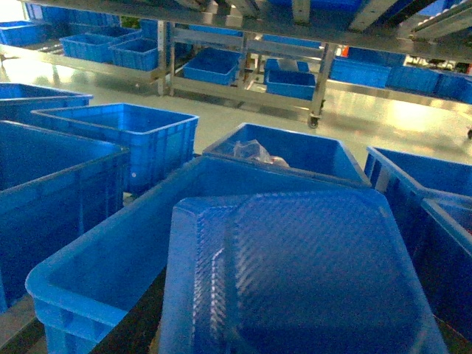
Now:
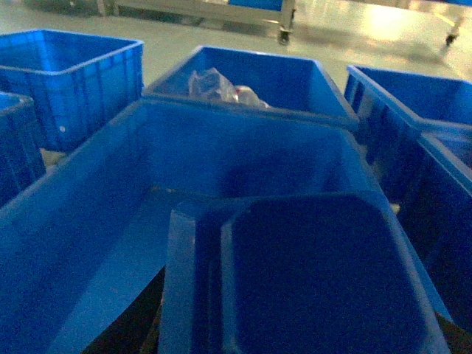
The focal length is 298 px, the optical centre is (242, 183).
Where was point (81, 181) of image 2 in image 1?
[162, 202]
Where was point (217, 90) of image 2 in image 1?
[256, 157]
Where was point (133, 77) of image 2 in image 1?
[188, 143]
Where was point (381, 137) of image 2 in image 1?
[394, 204]
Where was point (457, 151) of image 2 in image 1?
[456, 216]
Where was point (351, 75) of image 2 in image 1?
[370, 154]
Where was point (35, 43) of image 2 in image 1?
[117, 113]
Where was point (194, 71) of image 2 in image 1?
[238, 141]
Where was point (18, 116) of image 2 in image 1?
[119, 158]
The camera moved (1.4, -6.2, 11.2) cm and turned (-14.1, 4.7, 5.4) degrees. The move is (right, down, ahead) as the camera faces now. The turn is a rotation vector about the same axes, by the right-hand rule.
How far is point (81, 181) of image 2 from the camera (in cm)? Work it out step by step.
Match in image 1: (162, 202)
Lens distortion: small
Corrected for the turn = (162, 202) rotated by (14.1, -4.7, -5.4) degrees = (133, 137)
Shift in x = 133 − 81 = 52 px
Pixels from centre = 133 − 242 = -109 px
Depth = (focal length × move right − pixels from centre × move ahead) ÷ shift = (298 × 1.4 − (-109) × 11.2) ÷ 52 = (417.2 − (-1220.8)) ÷ 52 = 1638 ÷ 52 = 31.5 cm
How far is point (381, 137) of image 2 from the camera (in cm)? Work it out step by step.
Match in image 1: (394, 204)
Lens distortion: small
Corrected for the turn = (394, 204) rotated by (14.1, -4.7, -5.4) degrees = (365, 118)
Shift in y = 118 − 137 = -19 px
Pixels from centre = 118 − 183 = -65 px
Depth = (focal length × move down − pixels from centre × move ahead) ÷ shift = (298 × (-6.2) − (-65) × 11.2) ÷ (-19) = (-1847.6 − (-728)) ÷ (-19) = -1119.6 ÷ (-19) = 58.9 cm
